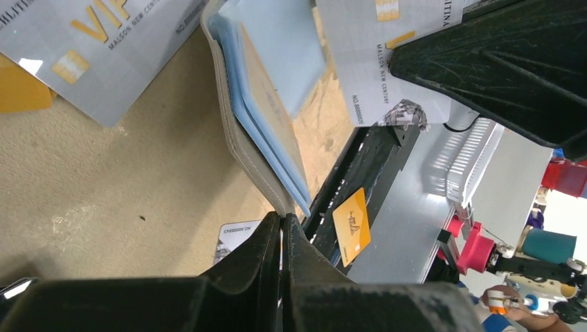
Seen from the camera, of point column 466, row 49 and point column 484, row 189 the further one is point column 484, row 189.
Taking depth into account, point column 97, row 111 and point column 383, row 76 are one hundred twenty-nine millimetres apart.
Between point column 409, row 225 and point column 301, row 248, the one that lies farther from the camera is point column 409, row 225.
